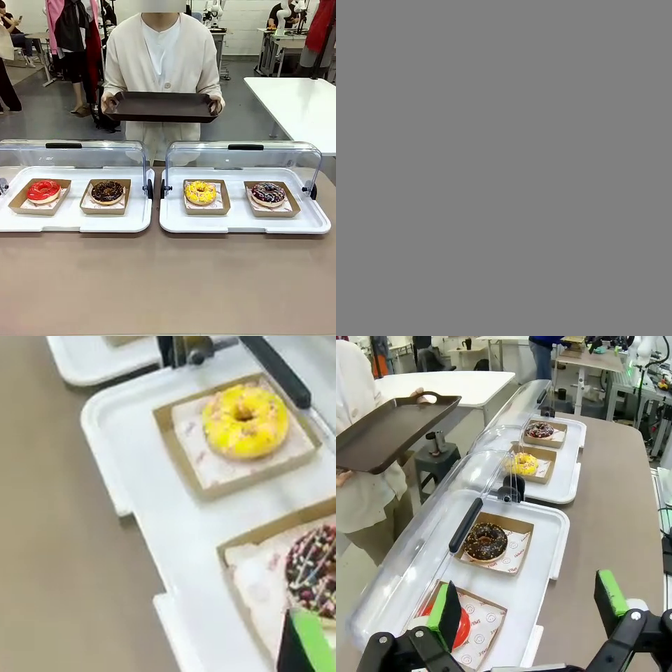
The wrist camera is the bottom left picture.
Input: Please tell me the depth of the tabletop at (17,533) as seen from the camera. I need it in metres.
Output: It's about 0.570 m away.
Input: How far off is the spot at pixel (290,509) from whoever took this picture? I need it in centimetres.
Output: Around 53.4 cm.
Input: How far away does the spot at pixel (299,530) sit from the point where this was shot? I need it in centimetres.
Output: That's 50.6 cm.
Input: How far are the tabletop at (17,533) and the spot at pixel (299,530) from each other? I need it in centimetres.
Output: Somewhere around 29.3 cm.
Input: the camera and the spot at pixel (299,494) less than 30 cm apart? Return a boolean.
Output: False
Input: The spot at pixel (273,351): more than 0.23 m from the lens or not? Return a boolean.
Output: True
